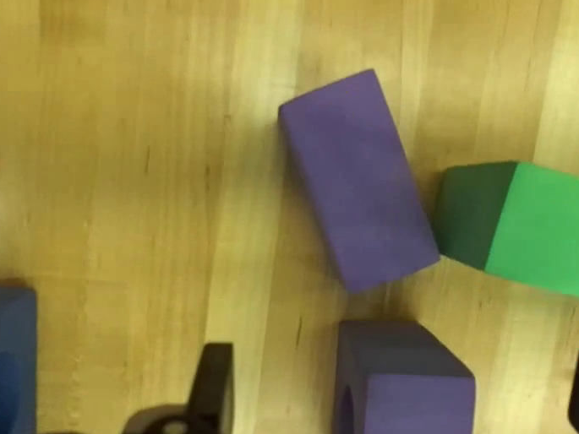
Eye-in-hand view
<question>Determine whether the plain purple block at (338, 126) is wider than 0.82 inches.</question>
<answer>Yep.</answer>
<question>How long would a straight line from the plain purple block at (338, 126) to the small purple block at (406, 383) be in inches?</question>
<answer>Approximately 3.8 inches.</answer>
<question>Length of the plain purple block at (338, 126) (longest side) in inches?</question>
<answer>Approximately 3.0 inches.</answer>
